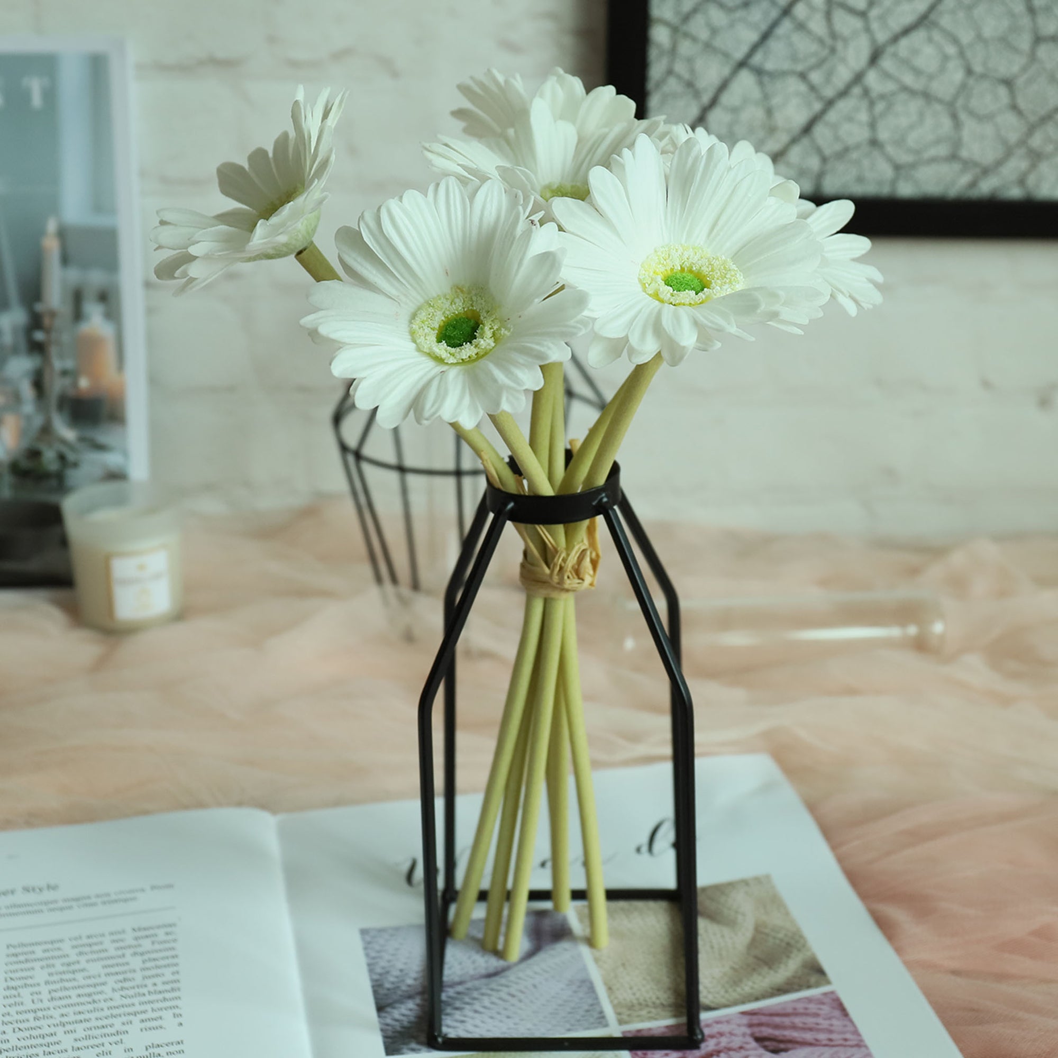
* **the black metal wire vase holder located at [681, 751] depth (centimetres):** 65.6
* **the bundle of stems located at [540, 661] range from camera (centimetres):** 64.6
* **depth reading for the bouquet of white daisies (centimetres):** 56.0
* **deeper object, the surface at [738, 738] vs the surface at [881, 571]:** surface at [881, 571]
